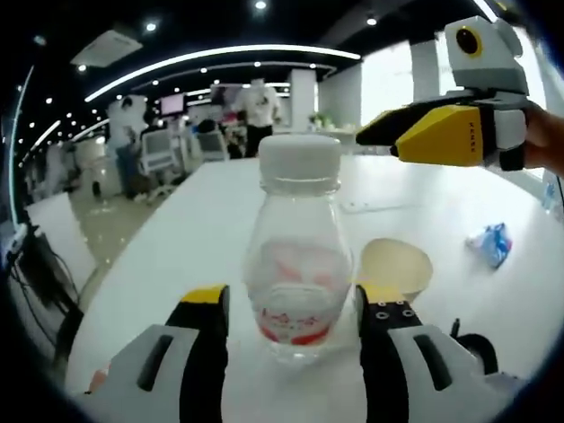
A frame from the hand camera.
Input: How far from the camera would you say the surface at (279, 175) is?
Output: about 72 mm
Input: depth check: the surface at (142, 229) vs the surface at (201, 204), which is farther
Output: the surface at (201, 204)
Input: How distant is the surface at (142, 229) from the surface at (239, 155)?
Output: about 2181 mm
